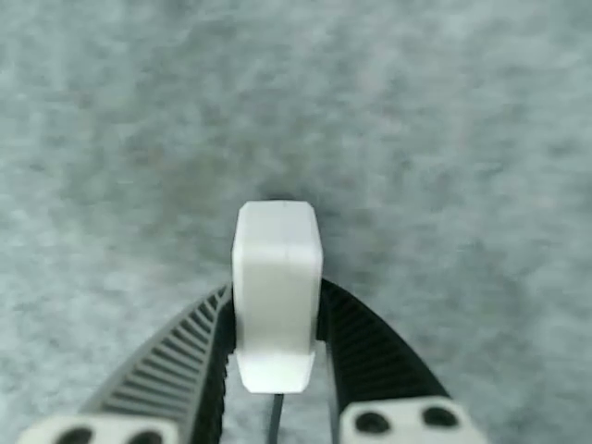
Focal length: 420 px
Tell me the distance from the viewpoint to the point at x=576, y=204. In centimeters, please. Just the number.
11.2

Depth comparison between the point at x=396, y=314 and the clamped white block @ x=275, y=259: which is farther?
point at x=396, y=314

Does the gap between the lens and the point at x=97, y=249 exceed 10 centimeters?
yes

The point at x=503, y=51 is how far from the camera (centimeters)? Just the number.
10.7

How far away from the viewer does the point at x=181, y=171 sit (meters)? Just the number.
0.124

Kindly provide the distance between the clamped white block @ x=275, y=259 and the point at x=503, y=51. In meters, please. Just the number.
0.079

